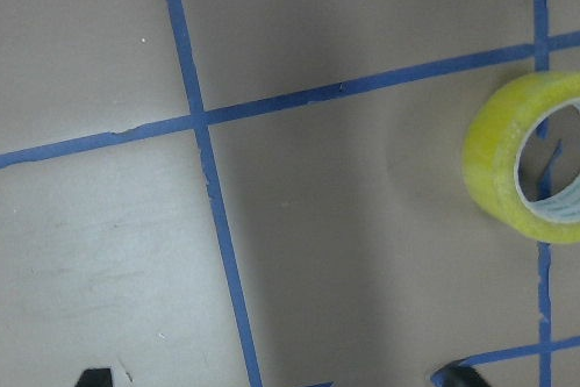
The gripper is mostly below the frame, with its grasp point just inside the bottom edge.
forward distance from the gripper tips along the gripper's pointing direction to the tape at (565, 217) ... 21.2 cm.
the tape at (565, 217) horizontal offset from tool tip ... Right 20.1 cm.
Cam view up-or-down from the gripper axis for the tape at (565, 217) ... Up.
